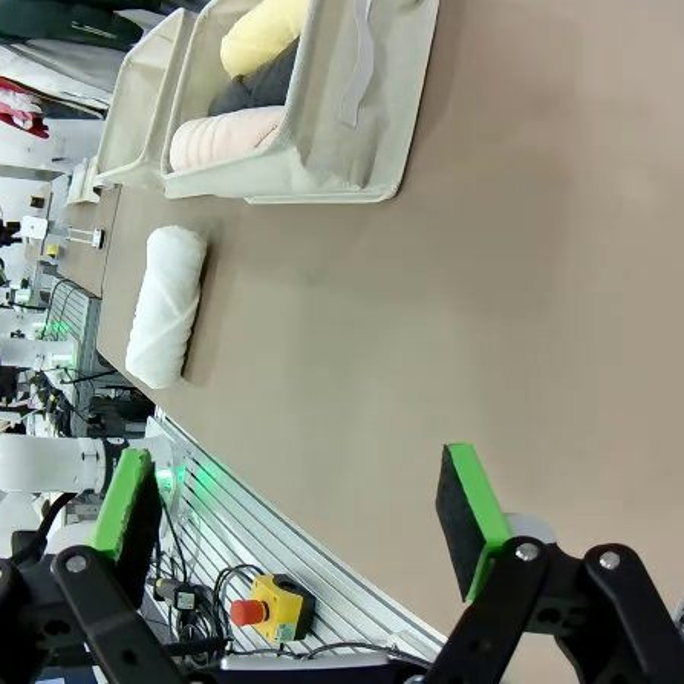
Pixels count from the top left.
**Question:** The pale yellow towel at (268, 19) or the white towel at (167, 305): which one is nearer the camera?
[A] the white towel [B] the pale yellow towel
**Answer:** [B] the pale yellow towel

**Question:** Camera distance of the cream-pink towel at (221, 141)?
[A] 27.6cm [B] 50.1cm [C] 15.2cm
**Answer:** [B] 50.1cm

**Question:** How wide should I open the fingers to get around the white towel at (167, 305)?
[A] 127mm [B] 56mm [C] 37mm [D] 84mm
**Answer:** [D] 84mm

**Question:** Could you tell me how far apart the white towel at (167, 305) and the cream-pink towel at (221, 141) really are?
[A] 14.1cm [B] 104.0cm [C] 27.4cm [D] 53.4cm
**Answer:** [C] 27.4cm

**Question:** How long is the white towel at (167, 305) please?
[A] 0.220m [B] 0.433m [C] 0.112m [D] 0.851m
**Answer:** [A] 0.220m

